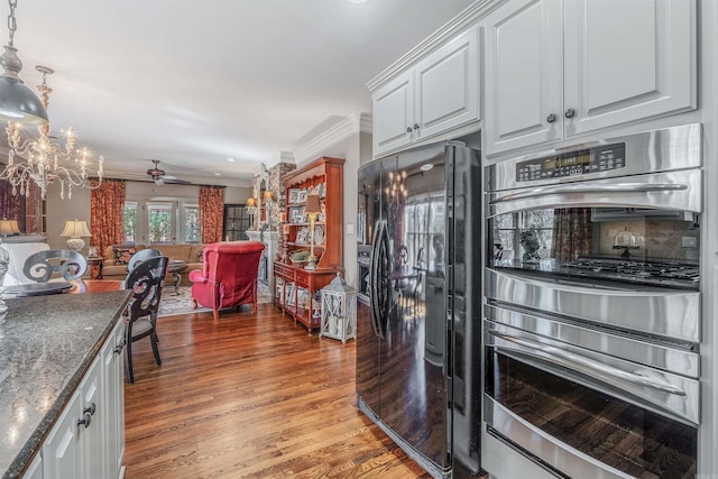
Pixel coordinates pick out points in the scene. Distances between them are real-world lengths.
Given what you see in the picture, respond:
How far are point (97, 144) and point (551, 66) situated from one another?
6.31 meters

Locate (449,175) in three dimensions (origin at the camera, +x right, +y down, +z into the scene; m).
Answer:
(0.43, -0.30, 1.60)

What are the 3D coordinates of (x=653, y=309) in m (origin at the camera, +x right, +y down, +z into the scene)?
(0.88, 0.21, 1.01)

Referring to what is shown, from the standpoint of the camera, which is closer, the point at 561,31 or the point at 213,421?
the point at 561,31

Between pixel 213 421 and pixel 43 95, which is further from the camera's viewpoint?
pixel 43 95

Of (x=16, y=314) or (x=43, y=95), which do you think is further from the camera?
(x=43, y=95)

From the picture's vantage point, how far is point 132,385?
2.71 m

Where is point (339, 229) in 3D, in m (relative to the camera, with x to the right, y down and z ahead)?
(-0.26, -0.13, 4.38)

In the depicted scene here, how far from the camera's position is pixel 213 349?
353cm

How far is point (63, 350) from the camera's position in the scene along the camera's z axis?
103cm

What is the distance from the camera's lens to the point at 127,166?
7.22 metres

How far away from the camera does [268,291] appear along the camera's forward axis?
6.11 metres

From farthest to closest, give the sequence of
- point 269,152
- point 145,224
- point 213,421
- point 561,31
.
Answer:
point 145,224 > point 269,152 > point 213,421 > point 561,31

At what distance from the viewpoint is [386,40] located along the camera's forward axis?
2365 millimetres

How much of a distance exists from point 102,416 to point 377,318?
1.34 metres

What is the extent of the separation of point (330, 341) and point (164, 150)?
444 cm

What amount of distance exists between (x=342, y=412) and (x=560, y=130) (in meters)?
2.14

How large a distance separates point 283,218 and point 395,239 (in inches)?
157

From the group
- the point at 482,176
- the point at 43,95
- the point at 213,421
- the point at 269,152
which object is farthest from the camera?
the point at 269,152

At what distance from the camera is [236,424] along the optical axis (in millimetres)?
2184

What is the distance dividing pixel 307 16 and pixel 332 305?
2.77m

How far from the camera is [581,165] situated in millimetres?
1193

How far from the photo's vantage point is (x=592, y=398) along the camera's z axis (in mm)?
1175
